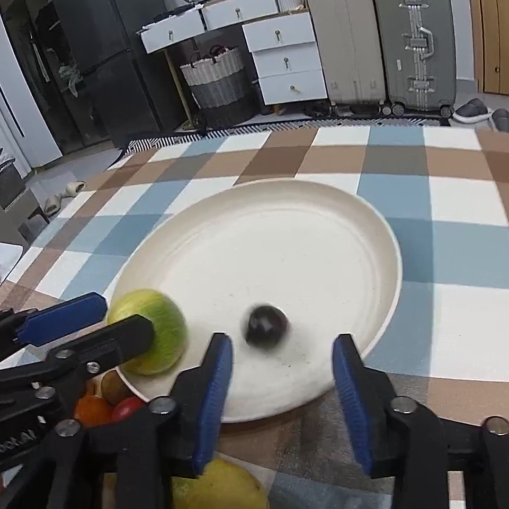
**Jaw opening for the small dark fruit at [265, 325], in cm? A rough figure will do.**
3

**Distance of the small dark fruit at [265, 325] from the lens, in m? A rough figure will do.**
0.19

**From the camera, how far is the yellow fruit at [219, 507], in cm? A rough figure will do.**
10

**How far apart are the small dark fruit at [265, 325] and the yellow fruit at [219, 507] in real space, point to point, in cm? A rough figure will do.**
11

